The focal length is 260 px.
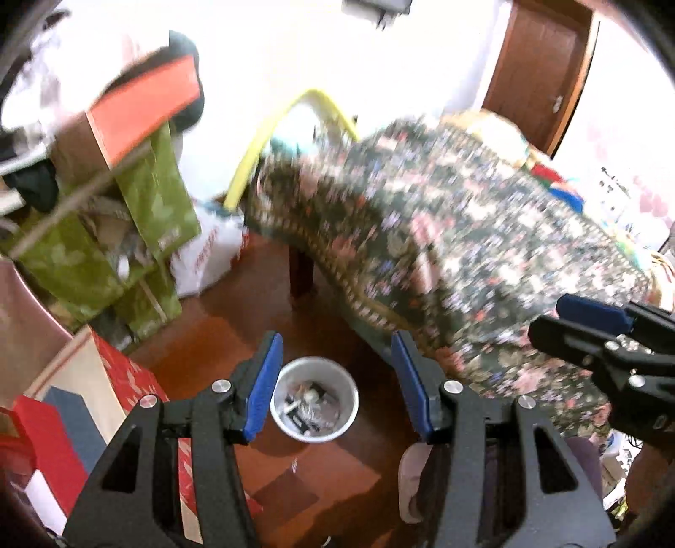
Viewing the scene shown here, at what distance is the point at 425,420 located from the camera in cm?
7.1

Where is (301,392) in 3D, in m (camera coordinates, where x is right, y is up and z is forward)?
(-0.094, -0.312, 0.613)

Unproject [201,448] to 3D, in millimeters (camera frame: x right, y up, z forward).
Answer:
(-38, -49, 52)

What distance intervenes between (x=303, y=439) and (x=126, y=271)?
0.501 meters

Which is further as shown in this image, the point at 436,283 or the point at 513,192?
the point at 513,192

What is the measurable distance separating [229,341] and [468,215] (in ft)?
2.340

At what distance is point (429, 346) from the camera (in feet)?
1.280

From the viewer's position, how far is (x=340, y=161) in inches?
19.74

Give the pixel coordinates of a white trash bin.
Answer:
[282,382]

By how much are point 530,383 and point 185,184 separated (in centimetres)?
117.2

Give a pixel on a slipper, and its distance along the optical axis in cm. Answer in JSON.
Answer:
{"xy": [411, 485], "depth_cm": 47.5}

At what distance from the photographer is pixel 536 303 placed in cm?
33.8

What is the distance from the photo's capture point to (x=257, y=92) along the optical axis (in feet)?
2.577

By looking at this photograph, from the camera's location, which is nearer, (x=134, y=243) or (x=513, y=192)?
(x=134, y=243)

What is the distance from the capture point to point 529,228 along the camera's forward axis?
48.6 cm

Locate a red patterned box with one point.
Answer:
(118, 380)

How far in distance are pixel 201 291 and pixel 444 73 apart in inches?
85.98

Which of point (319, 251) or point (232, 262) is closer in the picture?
point (319, 251)

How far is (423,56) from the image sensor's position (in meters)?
1.196

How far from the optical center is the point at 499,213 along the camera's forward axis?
1.639ft
